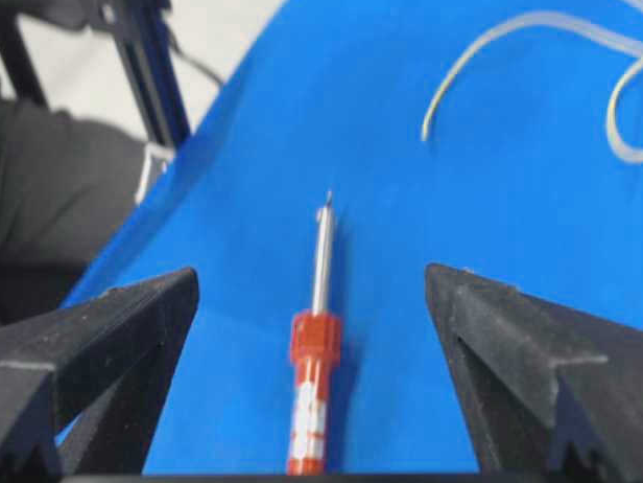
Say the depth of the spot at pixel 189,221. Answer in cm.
Around 43.4 cm
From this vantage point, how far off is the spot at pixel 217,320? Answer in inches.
Around 14.9 in
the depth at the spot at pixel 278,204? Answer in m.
Around 0.428 m
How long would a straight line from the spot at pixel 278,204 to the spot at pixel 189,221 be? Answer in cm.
Around 5.8 cm
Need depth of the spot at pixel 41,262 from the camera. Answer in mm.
Around 562 mm
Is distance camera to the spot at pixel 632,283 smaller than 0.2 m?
No
